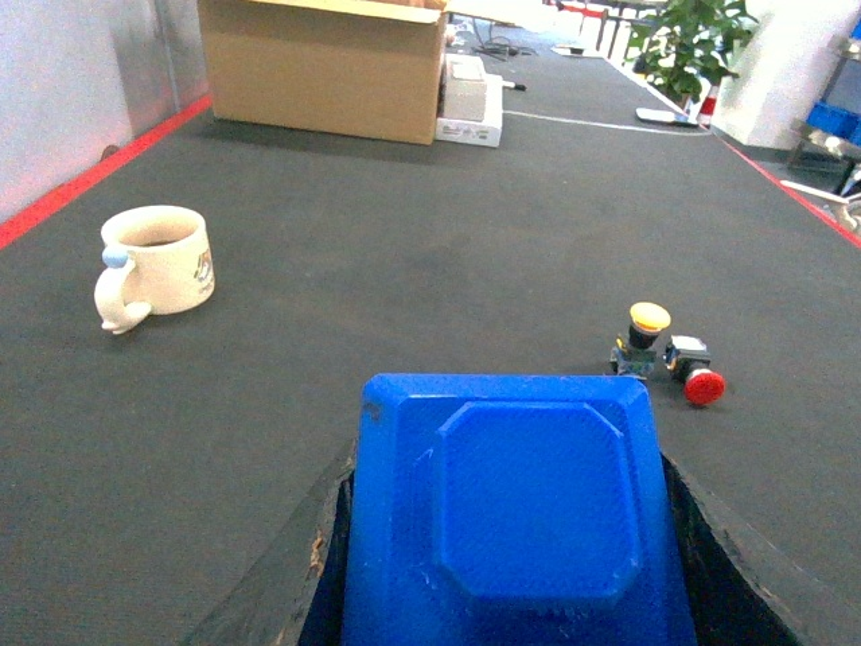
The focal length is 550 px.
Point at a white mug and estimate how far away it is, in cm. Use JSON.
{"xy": [156, 255], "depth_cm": 53.4}
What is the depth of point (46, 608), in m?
0.338
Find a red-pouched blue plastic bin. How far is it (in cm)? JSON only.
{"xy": [513, 521], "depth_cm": 7.3}
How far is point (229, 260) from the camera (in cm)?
69.1
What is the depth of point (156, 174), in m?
0.885
